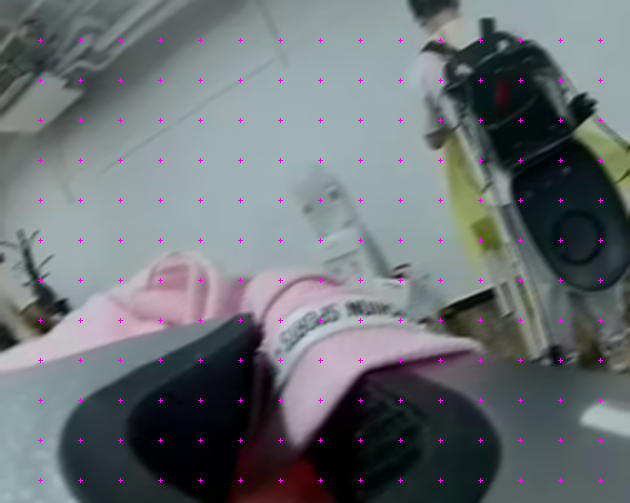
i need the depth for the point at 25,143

roughly 313cm

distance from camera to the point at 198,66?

roughly 238cm

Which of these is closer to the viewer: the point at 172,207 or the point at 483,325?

the point at 483,325

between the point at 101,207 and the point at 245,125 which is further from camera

the point at 101,207

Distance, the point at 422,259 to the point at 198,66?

roughly 228cm

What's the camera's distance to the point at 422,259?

roughly 237cm

